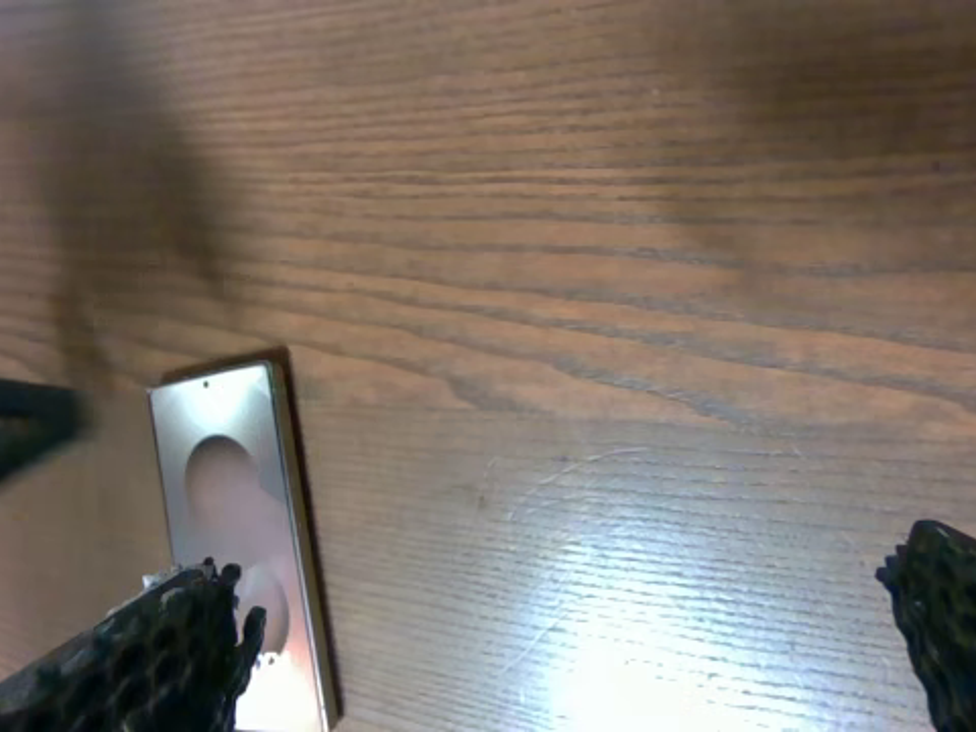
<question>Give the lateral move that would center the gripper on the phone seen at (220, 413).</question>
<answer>It comes to 14.5 cm to the left.</answer>
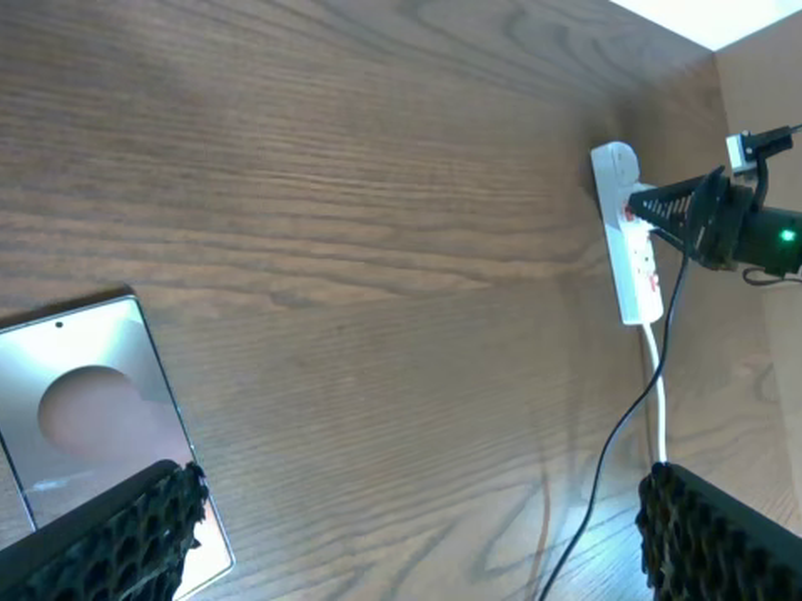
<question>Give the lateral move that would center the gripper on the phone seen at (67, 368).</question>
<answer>It comes to 17.6 cm to the left.</answer>
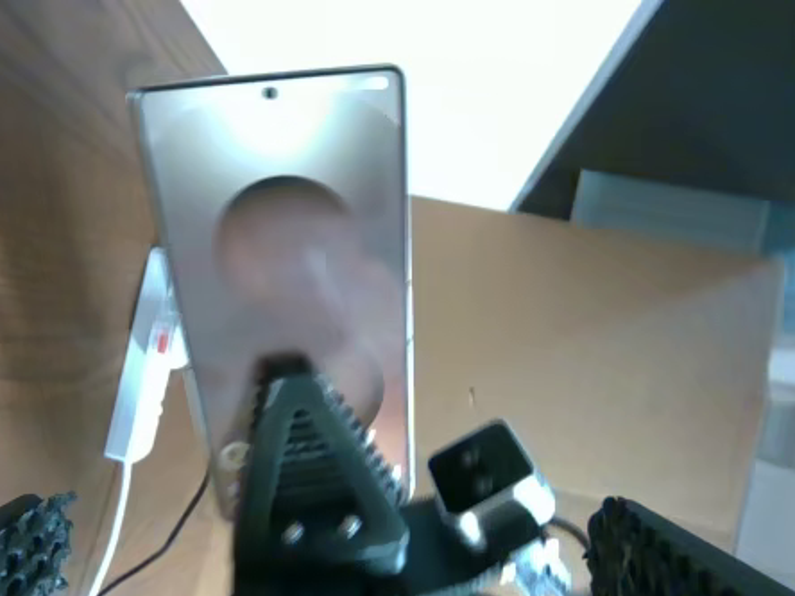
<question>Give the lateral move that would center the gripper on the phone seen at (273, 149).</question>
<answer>It comes to 1.7 cm to the left.</answer>
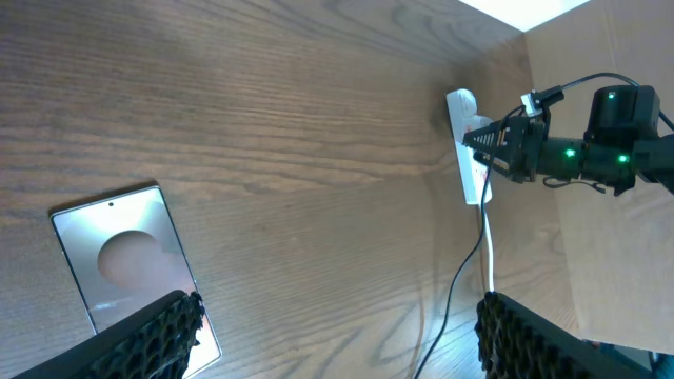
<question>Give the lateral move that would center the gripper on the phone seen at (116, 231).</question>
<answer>It comes to 17.6 cm to the left.</answer>
